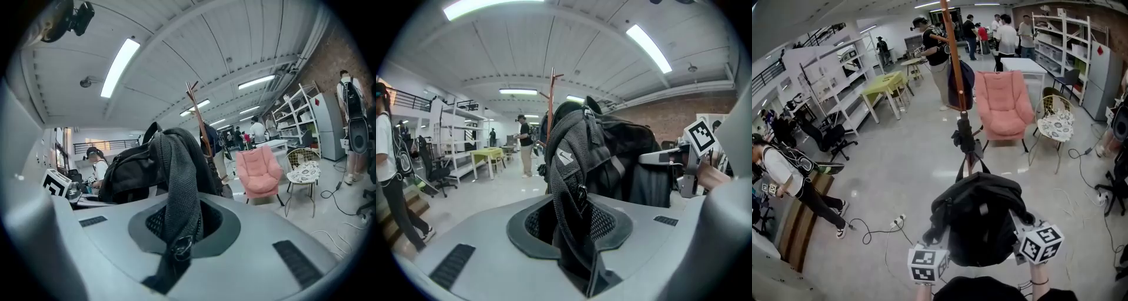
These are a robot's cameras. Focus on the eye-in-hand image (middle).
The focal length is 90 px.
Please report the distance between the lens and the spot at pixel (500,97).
Depth: 3.15 m.
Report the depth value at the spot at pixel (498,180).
2.07 m.
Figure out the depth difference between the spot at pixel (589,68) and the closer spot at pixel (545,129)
The spot at pixel (589,68) sits 1.03 m further back.
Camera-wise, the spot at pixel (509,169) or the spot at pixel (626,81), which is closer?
Pretty sure it's the spot at pixel (626,81).
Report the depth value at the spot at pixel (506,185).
I'd say 1.90 m.
